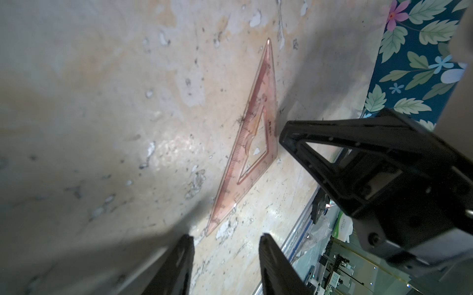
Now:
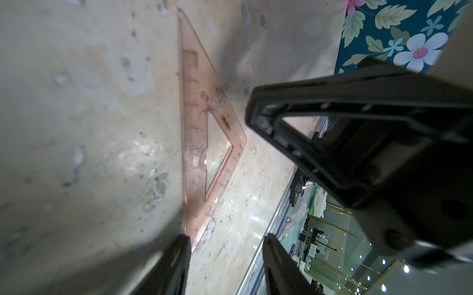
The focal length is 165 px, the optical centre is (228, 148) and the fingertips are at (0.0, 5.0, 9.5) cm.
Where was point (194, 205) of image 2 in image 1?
[222, 201]
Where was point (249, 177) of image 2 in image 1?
[272, 185]
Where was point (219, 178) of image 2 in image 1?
[245, 181]
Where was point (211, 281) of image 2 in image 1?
[228, 278]
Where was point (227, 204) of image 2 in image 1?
[249, 207]
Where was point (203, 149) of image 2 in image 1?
[234, 154]
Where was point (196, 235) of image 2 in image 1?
[220, 230]
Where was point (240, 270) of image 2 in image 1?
[255, 277]
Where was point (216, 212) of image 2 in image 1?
[239, 212]
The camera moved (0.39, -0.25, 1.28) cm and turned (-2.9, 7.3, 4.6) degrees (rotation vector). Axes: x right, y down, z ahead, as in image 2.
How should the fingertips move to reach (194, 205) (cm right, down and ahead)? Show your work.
Same point in image 1: (222, 201)
Lens distortion: small
Corrected for the turn = (222, 201) rotated by (2.9, -7.3, -4.6) degrees = (205, 194)
Shift in x = 205 − 194 = 11 px
Pixels from centre = 205 − 228 = -23 px
Depth = (focal length × move right − pixels from centre × move ahead) / shift = (165 × 0.39 − (-23) × 1.28) / 11 = (64.35 − (-29.44)) / 11 = 93.79 / 11 = 8.5 cm
Right of the camera ≈ -1.7 cm
Down from the camera ≈ 2.7 cm
From the fingertips = (right, down, depth) − fingertips = (-1.7, 2.7, 8.5) − (0.0, 5.0, 9.5) = (-1.7, -2.3, -1.0) cm
If I closed now, would that point be between the fingertips? no
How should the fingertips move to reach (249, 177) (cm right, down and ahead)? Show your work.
Same point in image 1: (272, 185)
Lens distortion: small
Corrected for the turn = (272, 185) rotated by (2.9, -7.3, -4.6) degrees = (252, 173)
Shift in y = 173 − 177 = -4 px, too small to triangulate
Depth by eye ≈ 14.1 cm
Right of the camera ≈ 1.8 cm
Down from the camera ≈ 2.3 cm
From the fingertips = (right, down, depth) − fingertips = (1.8, 2.3, 14.1) − (0.0, 5.0, 9.5) = (1.8, -2.7, 4.6) cm
If I closed now, would that point be between the fingertips? no
